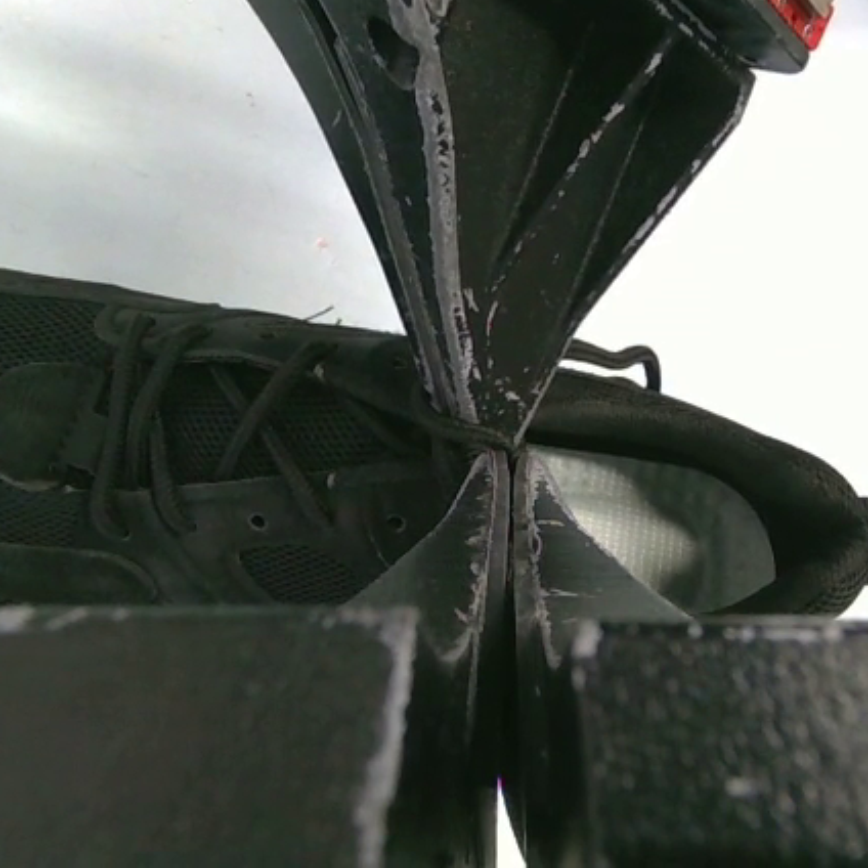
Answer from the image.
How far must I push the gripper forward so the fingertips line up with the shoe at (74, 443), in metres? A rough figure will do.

0.02 metres

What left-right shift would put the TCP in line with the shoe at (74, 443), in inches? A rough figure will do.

left: 4 inches

